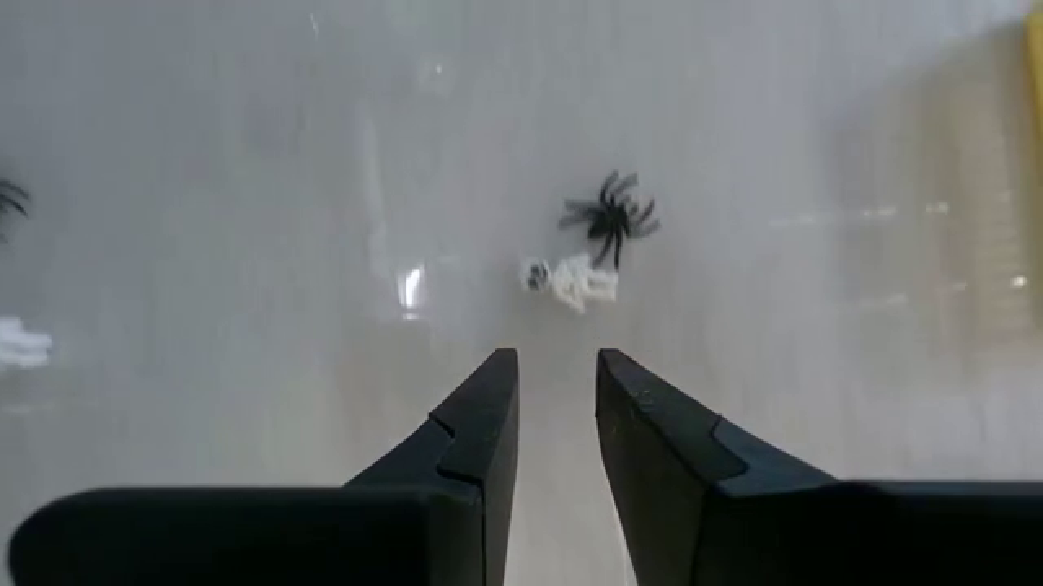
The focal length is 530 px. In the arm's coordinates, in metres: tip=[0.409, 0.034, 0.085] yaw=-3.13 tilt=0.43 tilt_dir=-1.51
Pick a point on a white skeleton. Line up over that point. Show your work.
White skeleton: pixel (577, 282)
Spot straight below the gripper: (552, 357)
Gap right in the image ≈ 0.008 m
Gap up in the image ≈ 0.026 m
Image right, in the arm's axes = (cos(yaw), sin(yaw)) = (cos(-3.13), sin(-3.13)) = (-1.000, -0.012)
Image up, in the arm's axes = (-sin(yaw), cos(yaw)) = (0.012, -1.000)
Move = gap right × image right + gap up × image up = 0.008 × (-1.000, -0.012) + 0.026 × (0.012, -1.000) = (-0.008, -0.026) m
Goal = tip + move = (0.409, 0.034) + (-0.008, -0.026) = (0.401, 0.008) m
Length of the move = √((-0.008)² + (-0.026)²) = 0.027 m
Already lined up (within 0.02 m)? 0.027 ≥ 0.02, so no
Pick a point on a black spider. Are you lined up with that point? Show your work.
Black spider: pixel (616, 218)
Spot straight below the gripper: (552, 357)
Gap right in the image ≈ 0.024 m
Gap up in the image ≈ 0.050 m
Image right, in the arm's axes = (cos(yaw), sin(yaw)) = (cos(-3.13), sin(-3.13)) = (-1.000, -0.012)
Image up, in the arm's axes = (-sin(yaw), cos(yaw)) = (0.012, -1.000)
Move = gap right × image right + gap up × image up = 0.024 × (-1.000, -0.012) + 0.050 × (0.012, -1.000) = (-0.023, -0.050) m
Goal = tip + move = (0.409, 0.034) + (-0.023, -0.050) = (0.386, -0.016) m
Length of the move = √((-0.023)² + (-0.050)²) = 0.055 m
Lined up (within 0.02 m)? 0.055 ≥ 0.02, so no
